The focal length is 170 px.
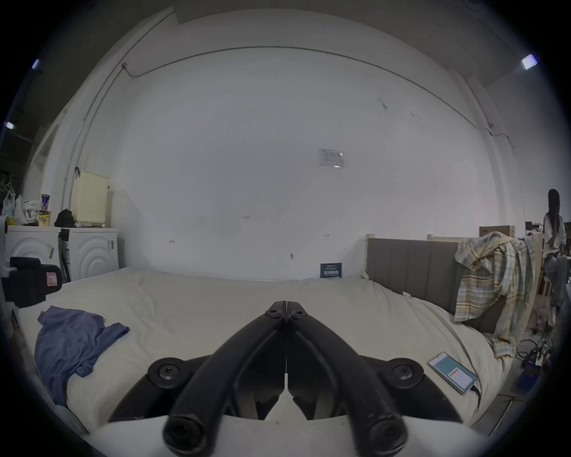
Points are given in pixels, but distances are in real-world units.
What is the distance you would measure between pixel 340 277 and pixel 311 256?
0.977 feet

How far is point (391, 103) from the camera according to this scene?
52.17 inches

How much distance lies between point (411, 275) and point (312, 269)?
71.7 cm

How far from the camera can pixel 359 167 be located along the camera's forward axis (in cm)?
128.7

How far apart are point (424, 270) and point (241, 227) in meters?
1.163

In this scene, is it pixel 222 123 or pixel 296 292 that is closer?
pixel 296 292

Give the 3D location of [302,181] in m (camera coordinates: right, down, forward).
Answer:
(0.129, -0.360, 1.257)

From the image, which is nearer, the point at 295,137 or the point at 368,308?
the point at 368,308

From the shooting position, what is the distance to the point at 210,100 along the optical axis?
1.228 meters

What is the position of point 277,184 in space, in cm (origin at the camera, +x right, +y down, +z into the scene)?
(-5.9, -33.7, 124.4)

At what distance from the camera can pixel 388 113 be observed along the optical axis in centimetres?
131.8

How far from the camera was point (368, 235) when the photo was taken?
121.3 centimetres

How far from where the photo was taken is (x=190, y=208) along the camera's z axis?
119.7 cm

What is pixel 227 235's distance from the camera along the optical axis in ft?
3.971

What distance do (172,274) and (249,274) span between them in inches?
24.04

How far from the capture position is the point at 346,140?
1.285 metres
